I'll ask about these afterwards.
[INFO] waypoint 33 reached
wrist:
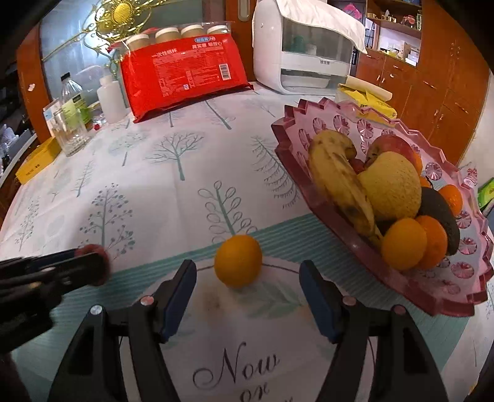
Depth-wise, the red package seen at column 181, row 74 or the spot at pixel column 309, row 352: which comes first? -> spot at pixel column 309, row 352
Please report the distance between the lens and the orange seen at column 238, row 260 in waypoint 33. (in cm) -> 11.3
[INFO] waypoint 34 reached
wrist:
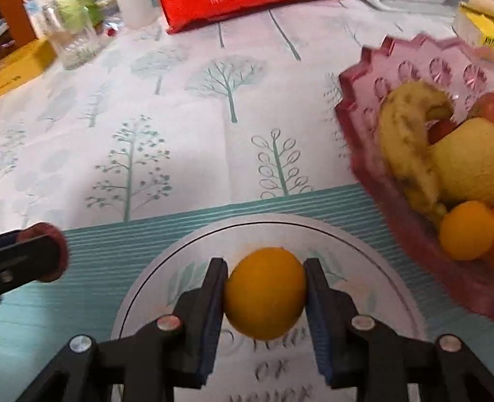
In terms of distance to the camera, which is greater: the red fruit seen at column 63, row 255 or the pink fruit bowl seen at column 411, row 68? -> pink fruit bowl
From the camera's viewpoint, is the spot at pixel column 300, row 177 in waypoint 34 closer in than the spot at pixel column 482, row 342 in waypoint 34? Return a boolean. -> false
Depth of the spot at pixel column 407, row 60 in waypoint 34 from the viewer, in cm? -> 21.1
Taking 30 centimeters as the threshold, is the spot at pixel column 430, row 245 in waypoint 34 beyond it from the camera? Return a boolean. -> false
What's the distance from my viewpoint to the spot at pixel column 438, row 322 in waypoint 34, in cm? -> 15.0
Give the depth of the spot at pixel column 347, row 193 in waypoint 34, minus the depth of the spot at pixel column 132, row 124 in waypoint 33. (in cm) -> -10.6
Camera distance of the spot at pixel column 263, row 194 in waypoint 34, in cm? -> 22.1
